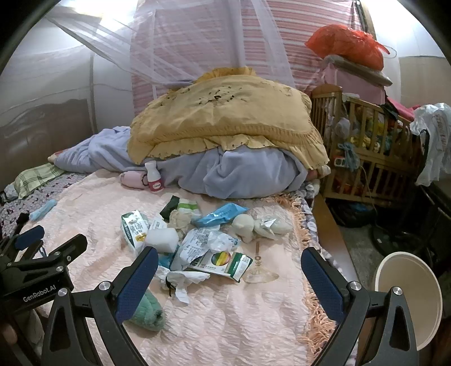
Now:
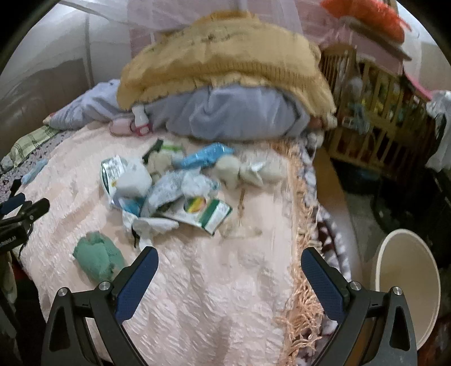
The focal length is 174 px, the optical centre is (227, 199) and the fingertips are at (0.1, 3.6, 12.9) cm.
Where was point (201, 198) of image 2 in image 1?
[226, 253]
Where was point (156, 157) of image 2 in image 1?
[177, 215]
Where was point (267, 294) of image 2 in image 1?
[289, 322]
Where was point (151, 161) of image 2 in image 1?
[173, 219]
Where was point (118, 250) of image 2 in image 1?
[155, 298]
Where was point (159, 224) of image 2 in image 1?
[195, 276]
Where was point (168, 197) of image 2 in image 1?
[197, 252]
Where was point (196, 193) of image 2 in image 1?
[222, 249]
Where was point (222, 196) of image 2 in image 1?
[241, 249]
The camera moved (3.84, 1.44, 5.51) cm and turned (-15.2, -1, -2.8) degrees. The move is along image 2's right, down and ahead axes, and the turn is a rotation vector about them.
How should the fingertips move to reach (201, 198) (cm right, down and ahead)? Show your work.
In image 1: (226, 253)
Lens distortion: small
Without the rotation = (226, 253) rotated by (15.2, 1, 2.8) degrees = (228, 205)
Shift in x = 228 - 201 = 27 px
Pixels from centre = 228 - 227 = 1 px
Depth = (focal length · move right - pixels from centre · move ahead) / shift = (174 · 3.84 - 1 · 5.51) / 27 = (668.16 - 5.51) / 27 = 662.65 / 27 = 24.5 cm
Right of the camera = (x - centre x) · depth / focal length = (201 - 227) · 24.5 / 174 = -3.7 cm
Down from the camera = (y - centre y) · depth / focal length = (198 - 199) · 24.5 / 174 = -0.1 cm
Offset = (right, down, depth) - fingertips = (-3.7, -0.1, 24.5) - (0.1, 3.6, 12.9) = (-3.8, -3.7, 11.6) cm
Between the fingers? no
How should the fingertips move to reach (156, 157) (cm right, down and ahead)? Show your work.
In image 1: (177, 215)
Lens distortion: too large to triangulate
Depth by eye ≈ 31.8 cm
Right of the camera ≈ -14.0 cm
Down from the camera ≈ -8.4 cm
Offset = (right, down, depth) - fingertips = (-14.0, -8.4, 31.8) - (0.1, 3.6, 12.9) = (-14.1, -12.0, 18.9) cm
Between the fingers? no
